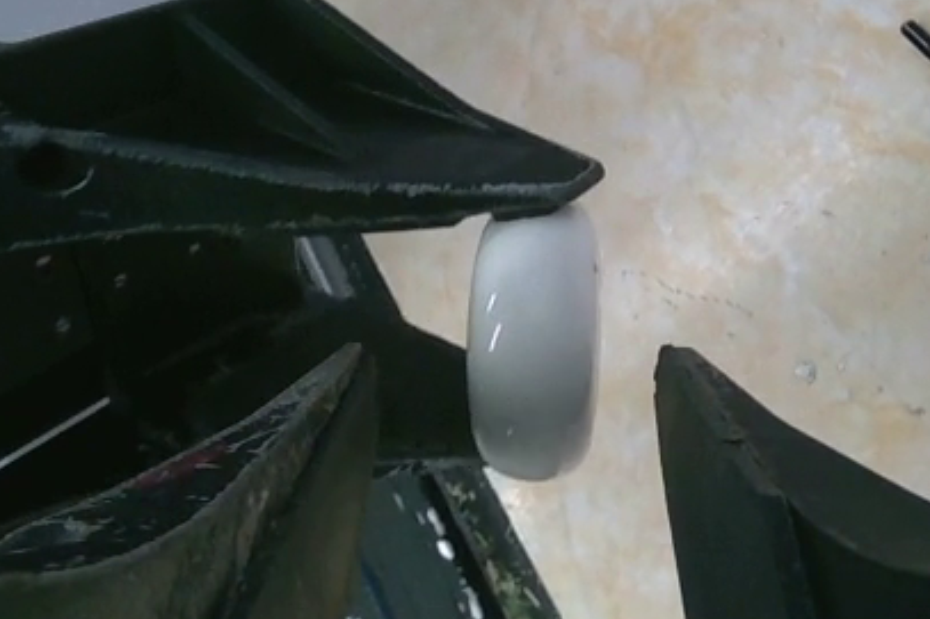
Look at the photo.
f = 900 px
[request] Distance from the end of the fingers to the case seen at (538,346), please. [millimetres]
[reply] about 14 millimetres
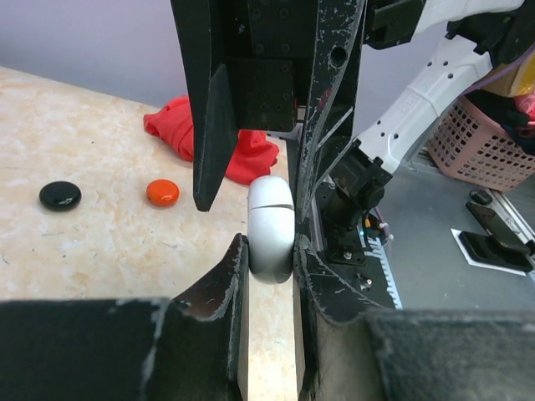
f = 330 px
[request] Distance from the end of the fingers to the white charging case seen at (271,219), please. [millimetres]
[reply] about 23 millimetres
